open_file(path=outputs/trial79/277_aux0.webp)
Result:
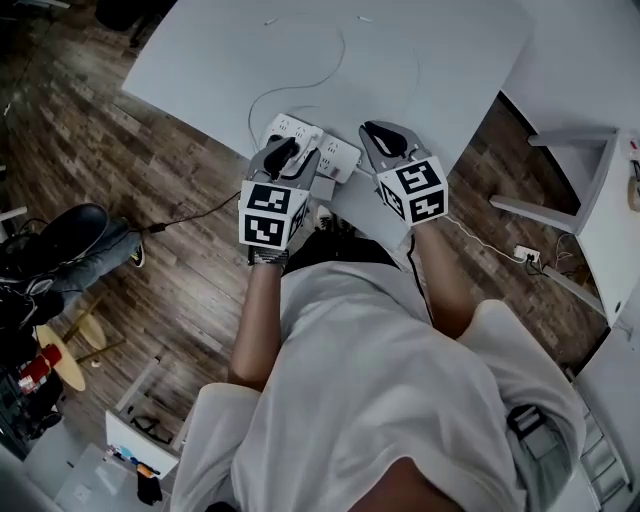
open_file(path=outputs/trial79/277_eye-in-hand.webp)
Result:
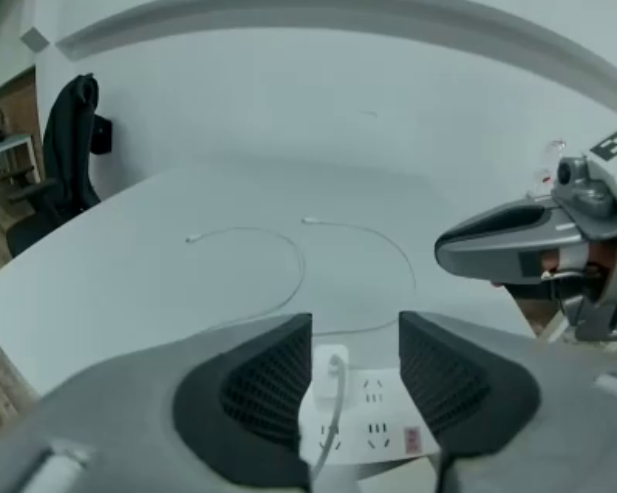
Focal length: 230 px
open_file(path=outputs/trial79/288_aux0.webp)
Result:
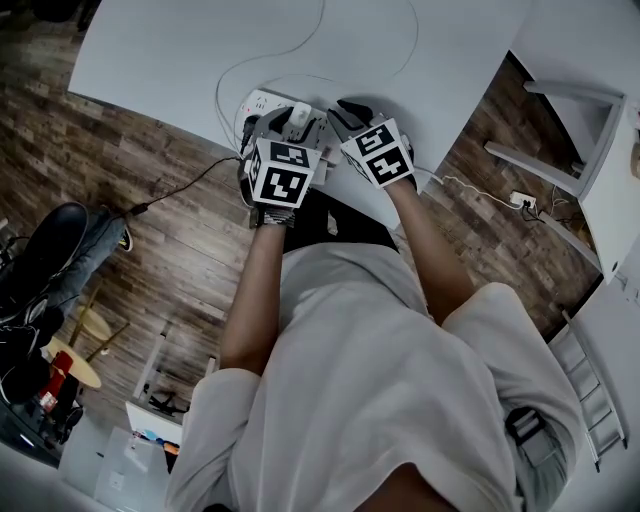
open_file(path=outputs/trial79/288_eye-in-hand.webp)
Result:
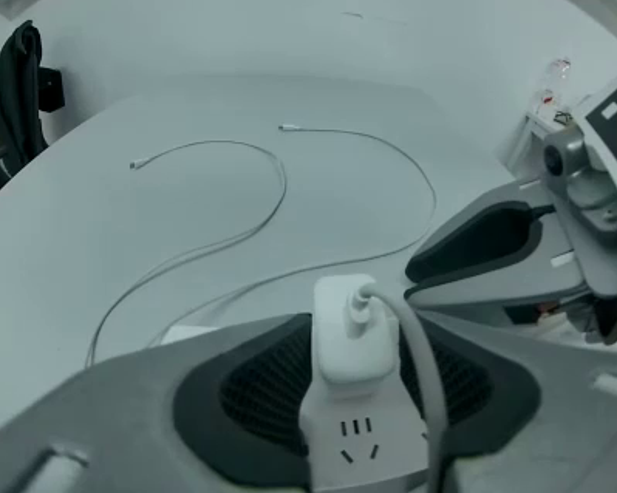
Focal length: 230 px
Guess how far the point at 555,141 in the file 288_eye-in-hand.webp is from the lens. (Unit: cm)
7.2
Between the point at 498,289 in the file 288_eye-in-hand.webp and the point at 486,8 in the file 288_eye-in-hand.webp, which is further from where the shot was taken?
point at 486,8 in the file 288_eye-in-hand.webp
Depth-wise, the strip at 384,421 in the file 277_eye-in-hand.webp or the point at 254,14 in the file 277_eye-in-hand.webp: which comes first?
strip at 384,421 in the file 277_eye-in-hand.webp
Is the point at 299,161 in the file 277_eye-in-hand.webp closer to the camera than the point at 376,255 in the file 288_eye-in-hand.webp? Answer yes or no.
No.
